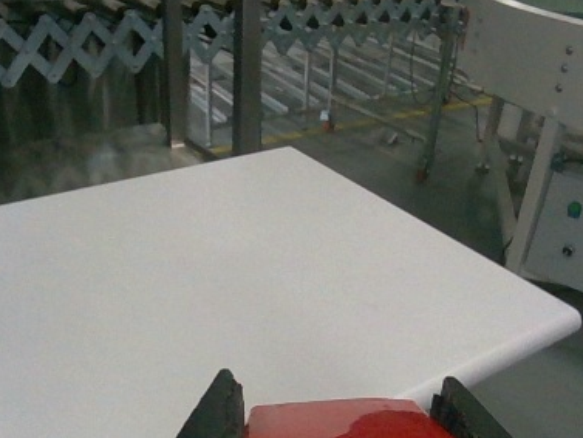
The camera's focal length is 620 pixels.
Operator: How far off is point (105,409) from the white table at (85,319)? Answer in a sentence.
Robot: The vector from the white table at (85,319) to point (105,409) has a length of 0.121 m.
Operator: Please compare point (378,262) and the white table at (85,319) and say which is nearer to the camera. Answer in a sentence.
Robot: In the comparison between point (378,262) and the white table at (85,319), the closer to the camera is the white table at (85,319).
Operator: Checking: how far is point (44,364) from point (344,16)? Answer in a sentence.
Robot: The Euclidean distance from point (44,364) to point (344,16) measures 1.876 m.
Operator: Estimate the camera's range to point (44,364). Answer in a sentence.
Robot: The scene depth at point (44,364) is 0.484 m.
